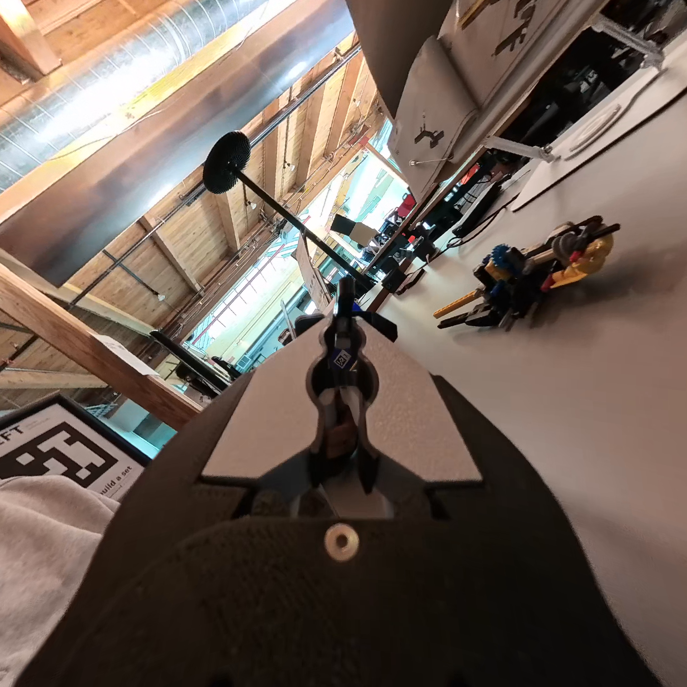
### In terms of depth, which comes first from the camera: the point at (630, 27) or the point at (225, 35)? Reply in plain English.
Out of the point at (630, 27) and the point at (225, 35), closest to the camera is the point at (225, 35).

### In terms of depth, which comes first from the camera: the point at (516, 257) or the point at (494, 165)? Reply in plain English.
Out of the point at (516, 257) and the point at (494, 165), closest to the camera is the point at (516, 257).

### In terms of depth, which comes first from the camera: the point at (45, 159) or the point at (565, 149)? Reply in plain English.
Out of the point at (45, 159) and the point at (565, 149), closest to the camera is the point at (565, 149).

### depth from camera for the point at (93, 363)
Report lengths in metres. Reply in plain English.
In this image, the depth of the point at (93, 363) is roughly 1.8 m.

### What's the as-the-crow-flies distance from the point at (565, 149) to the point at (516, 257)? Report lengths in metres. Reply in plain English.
The Euclidean distance from the point at (565, 149) to the point at (516, 257) measures 0.4 m.

